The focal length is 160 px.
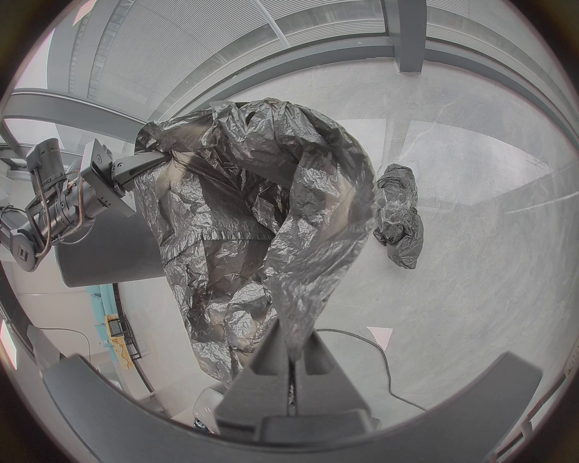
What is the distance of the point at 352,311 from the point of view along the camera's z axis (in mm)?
307

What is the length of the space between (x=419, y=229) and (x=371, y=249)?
11.0 centimetres

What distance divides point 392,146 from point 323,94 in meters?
0.247

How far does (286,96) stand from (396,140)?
355 millimetres

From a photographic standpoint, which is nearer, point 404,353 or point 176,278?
point 176,278

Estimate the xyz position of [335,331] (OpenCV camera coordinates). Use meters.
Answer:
(0.111, 0.232, 0.320)

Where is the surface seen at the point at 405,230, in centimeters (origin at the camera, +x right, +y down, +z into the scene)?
(18.3, -0.4, 20.8)

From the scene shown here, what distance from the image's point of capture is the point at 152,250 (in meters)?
0.307

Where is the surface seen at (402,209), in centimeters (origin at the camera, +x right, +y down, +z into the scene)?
(18.0, -3.6, 21.0)

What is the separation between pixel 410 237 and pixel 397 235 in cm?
2.2

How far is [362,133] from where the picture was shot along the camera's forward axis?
301mm

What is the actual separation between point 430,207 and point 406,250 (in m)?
0.130

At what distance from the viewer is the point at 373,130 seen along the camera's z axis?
28.8 centimetres

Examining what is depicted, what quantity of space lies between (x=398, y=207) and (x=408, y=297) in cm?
19.1

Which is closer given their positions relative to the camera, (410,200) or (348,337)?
(410,200)

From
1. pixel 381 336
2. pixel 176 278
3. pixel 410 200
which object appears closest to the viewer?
pixel 176 278

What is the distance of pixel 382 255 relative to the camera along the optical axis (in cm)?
28.4

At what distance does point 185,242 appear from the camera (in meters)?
0.136

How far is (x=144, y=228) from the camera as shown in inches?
10.93

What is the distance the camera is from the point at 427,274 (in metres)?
0.241

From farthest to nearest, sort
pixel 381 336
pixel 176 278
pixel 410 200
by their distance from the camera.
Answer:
pixel 381 336 > pixel 410 200 > pixel 176 278

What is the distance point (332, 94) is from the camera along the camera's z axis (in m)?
0.328
